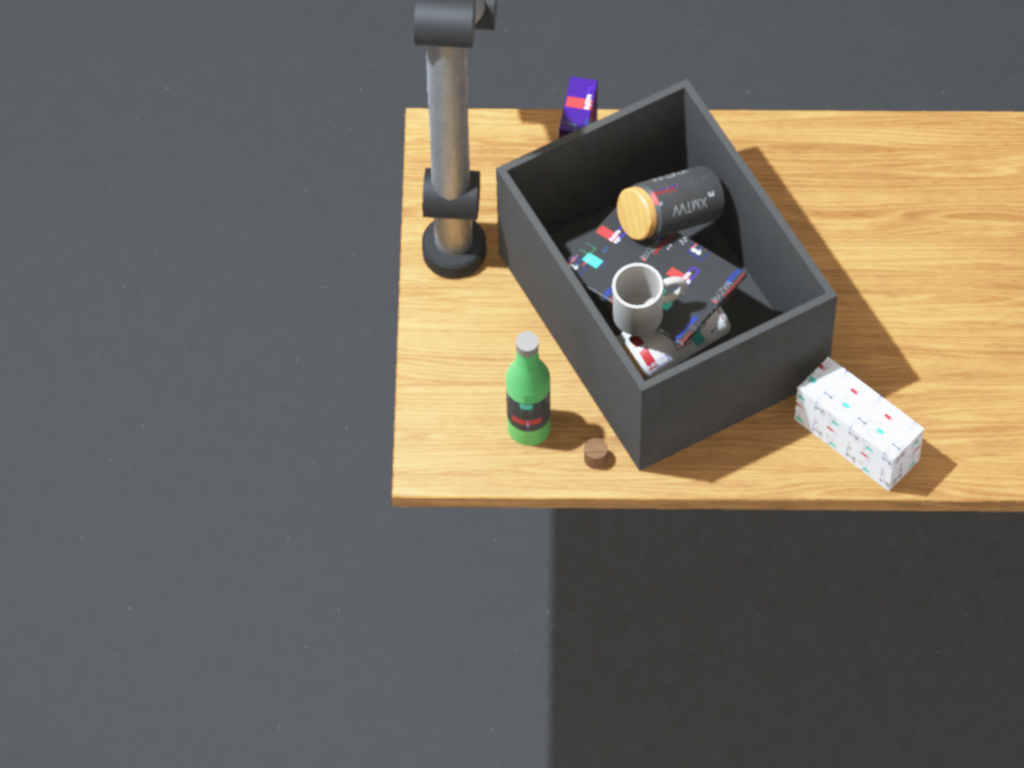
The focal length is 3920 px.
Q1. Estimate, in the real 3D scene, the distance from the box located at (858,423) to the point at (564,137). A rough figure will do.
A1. About 0.6 meters

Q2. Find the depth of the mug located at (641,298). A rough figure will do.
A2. About 5.3 meters

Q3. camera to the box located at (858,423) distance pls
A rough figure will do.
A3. About 5.3 meters

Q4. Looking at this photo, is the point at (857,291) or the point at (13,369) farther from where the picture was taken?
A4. The point at (13,369)

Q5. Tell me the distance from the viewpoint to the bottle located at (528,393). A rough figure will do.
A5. About 5.2 meters

